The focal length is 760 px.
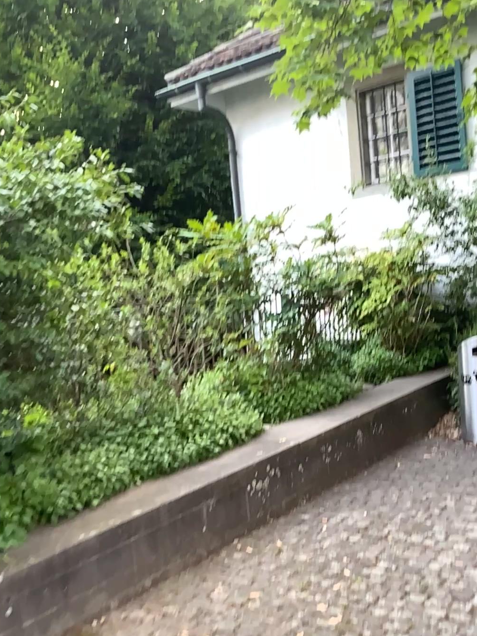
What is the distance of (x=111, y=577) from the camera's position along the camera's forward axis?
350 centimetres

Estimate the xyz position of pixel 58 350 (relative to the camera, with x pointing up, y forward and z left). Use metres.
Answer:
(-0.16, 3.70, 0.88)

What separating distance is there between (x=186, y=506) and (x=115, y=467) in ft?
1.48

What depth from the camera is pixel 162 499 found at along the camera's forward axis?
3.92 metres

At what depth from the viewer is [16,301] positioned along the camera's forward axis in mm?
3399

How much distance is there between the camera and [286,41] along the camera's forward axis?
394cm

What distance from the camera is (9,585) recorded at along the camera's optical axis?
3035 millimetres

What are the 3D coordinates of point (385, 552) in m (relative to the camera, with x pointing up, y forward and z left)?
(-1.24, 3.93, -0.78)

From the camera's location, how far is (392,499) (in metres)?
4.79

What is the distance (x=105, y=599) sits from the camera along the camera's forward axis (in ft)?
11.3

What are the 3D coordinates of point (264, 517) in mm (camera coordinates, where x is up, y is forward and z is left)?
(-1243, 4644, -163)

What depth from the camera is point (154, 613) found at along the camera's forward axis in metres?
3.36

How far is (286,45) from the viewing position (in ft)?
12.9
